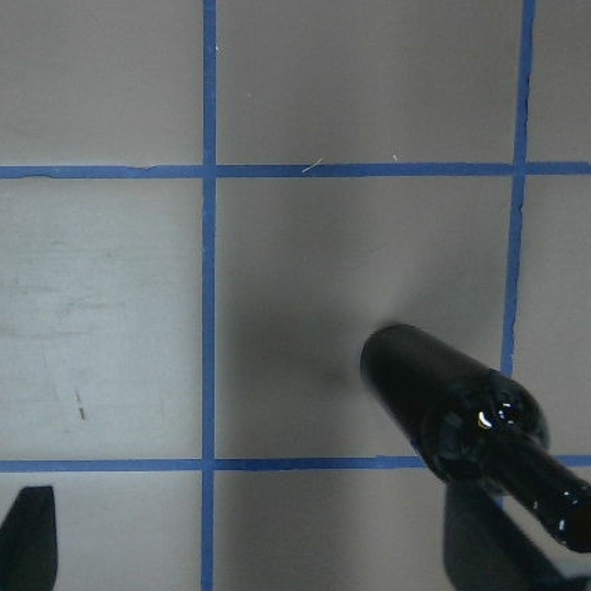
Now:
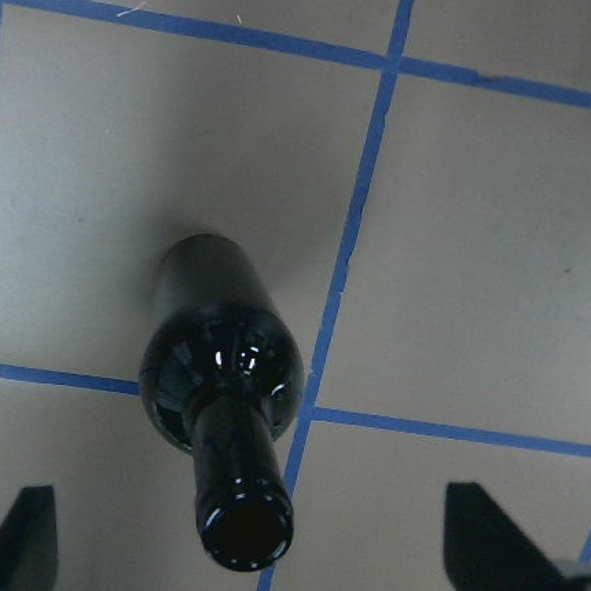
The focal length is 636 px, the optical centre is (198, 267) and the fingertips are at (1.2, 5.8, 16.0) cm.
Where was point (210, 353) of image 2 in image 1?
[476, 415]
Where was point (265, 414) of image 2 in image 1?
[540, 446]
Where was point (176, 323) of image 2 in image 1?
[438, 399]
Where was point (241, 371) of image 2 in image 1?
[506, 422]
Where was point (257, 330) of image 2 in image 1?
[501, 390]
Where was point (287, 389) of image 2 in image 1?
[542, 427]
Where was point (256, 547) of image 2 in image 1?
out of view
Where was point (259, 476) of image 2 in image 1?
[578, 486]
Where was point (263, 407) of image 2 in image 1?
[536, 442]
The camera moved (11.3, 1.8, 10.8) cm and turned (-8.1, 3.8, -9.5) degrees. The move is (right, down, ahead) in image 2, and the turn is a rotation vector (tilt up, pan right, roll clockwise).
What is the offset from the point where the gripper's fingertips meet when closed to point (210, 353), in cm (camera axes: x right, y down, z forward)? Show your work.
Match in image 1: (476, 415)
Lens distortion: small
Corrected for the turn = (476, 415) rotated by (8.1, -3.8, 9.5) degrees = (401, 358)
Shift in x = 401 - 210 = 191 px
Pixels from centre = 401 - 198 = 203 px
Depth = (focal length × move right - pixels from centre × move ahead) / shift = (636 × 11.3 - 203 × 10.8) / 191 = (7186.8 - 2192.4) / 191 = 4994.4 / 191 = 26.1 cm
Right of the camera = (x - centre x) × depth / focal length = (210 - 198) × 26.1 / 636 = 0.5 cm
Down from the camera = (y - centre y) × depth / focal length = (353 - 267) × 26.1 / 636 = 3.5 cm
Offset = (right, down, depth) - fingertips = (0.5, 3.5, 26.1) - (1.2, 5.8, 16.0) = (-0.7, -2.3, 10.1) cm
Would closing now pinch that exact spot? no
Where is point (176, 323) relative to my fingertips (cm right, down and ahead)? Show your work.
Match in image 1: (438, 399)
Lens distortion: small
Corrected for the turn = (438, 399) rotated by (8.1, -3.8, 9.5) degrees = (370, 338)
Shift in x = 370 - 176 = 194 px
Pixels from centre = 370 - 198 = 172 px
Depth = (focal length × move right - pixels from centre × move ahead) / shift = (636 × 11.3 - 172 × 10.8) / 194 = (7186.8 - 1857.6) / 194 = 5329.2 / 194 = 27.5 cm
Right of the camera = (x - centre x) × depth / focal length = (176 - 198) × 27.5 / 636 = -1.0 cm
Down from the camera = (y - centre y) × depth / focal length = (323 - 267) × 27.5 / 636 = 2.4 cm
Offset = (right, down, depth) - fingertips = (-1.0, 2.4, 27.5) - (1.2, 5.8, 16.0) = (-2.2, -3.4, 11.5) cm
Would closing now pinch that exact spot? no
